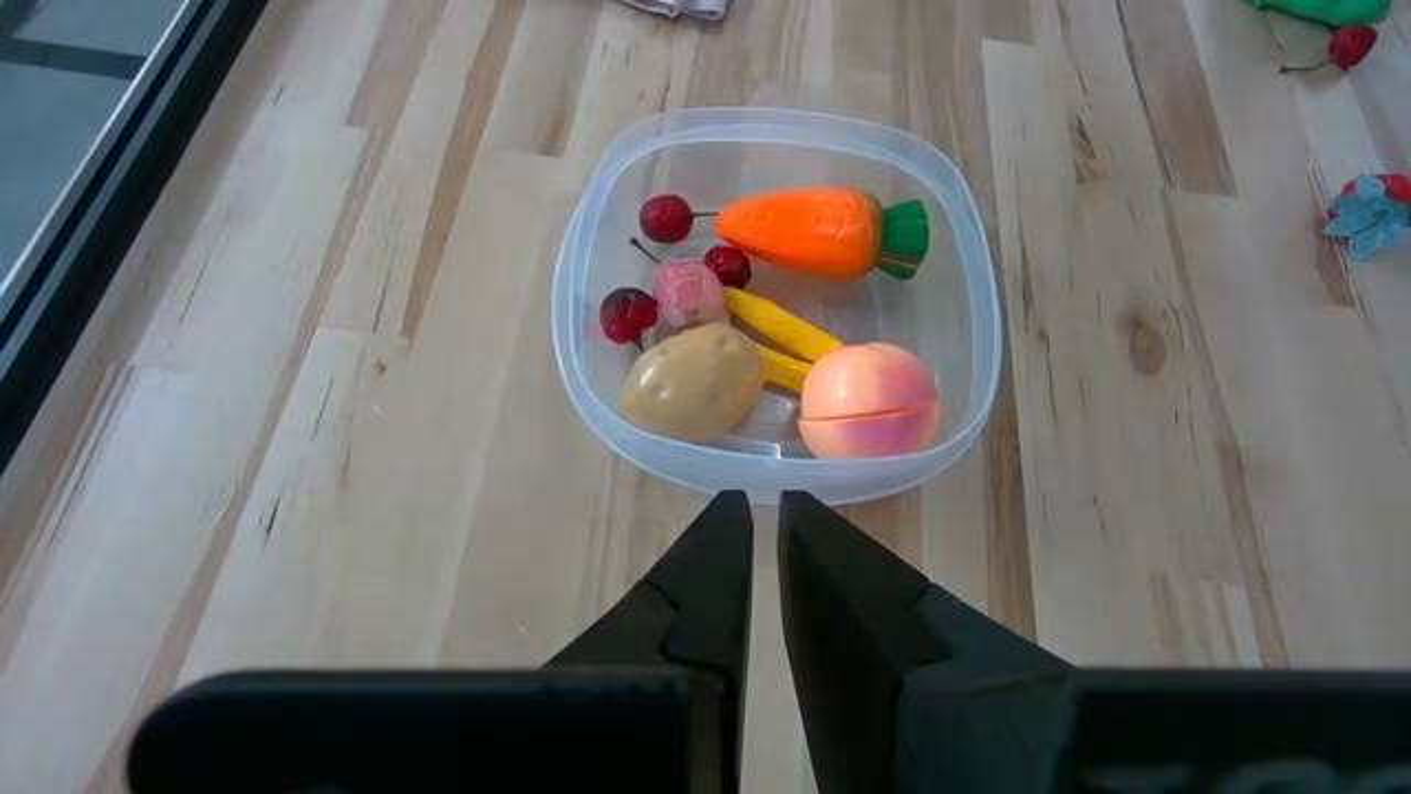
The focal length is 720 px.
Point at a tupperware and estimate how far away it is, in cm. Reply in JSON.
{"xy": [713, 155], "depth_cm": 37.5}
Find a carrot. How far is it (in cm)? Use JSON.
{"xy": [821, 230], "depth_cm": 30.3}
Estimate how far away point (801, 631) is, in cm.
8.9
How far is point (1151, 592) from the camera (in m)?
0.29
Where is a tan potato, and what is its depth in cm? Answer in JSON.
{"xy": [693, 384], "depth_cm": 27.2}
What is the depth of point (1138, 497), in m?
0.30
